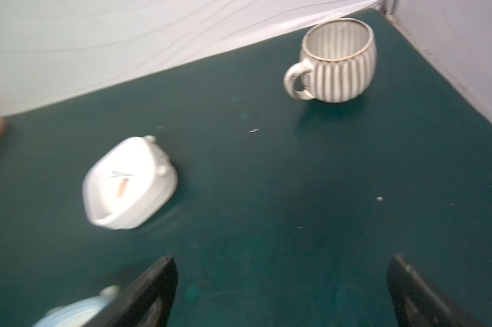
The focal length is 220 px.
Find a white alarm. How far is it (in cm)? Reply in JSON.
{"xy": [128, 182], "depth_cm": 27.4}
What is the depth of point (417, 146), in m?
0.276
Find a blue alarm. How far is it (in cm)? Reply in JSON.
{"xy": [63, 322], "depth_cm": 19.6}
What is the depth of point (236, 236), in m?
0.253
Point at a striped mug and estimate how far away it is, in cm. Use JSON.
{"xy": [336, 62], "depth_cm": 27.4}
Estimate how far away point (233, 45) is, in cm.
47.1
